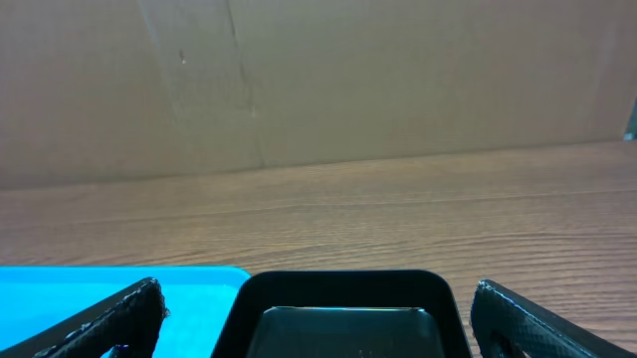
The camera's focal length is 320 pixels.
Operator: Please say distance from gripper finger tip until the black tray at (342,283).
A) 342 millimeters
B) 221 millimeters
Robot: B
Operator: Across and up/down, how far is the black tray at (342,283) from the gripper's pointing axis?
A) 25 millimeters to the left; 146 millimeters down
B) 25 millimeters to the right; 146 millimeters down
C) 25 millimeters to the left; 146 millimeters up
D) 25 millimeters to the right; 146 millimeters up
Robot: B
